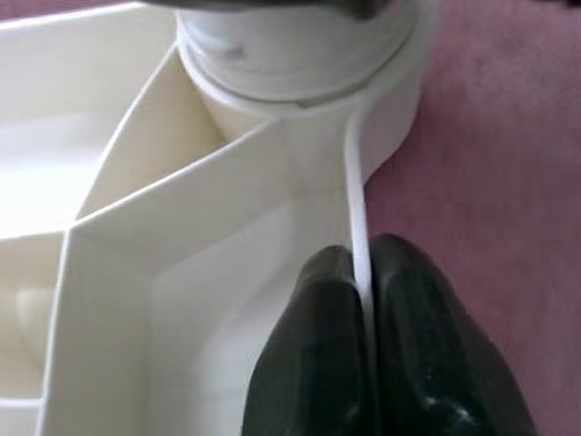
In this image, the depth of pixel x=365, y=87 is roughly 108 millimeters.
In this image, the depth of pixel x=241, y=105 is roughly 116 millimeters.
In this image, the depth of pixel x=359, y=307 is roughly 71 millimeters.
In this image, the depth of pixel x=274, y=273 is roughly 144 millimeters.
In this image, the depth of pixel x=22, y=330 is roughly 162 millimeters.
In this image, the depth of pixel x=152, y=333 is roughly 146 millimeters.
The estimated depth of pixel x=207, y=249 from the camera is 151 millimeters.
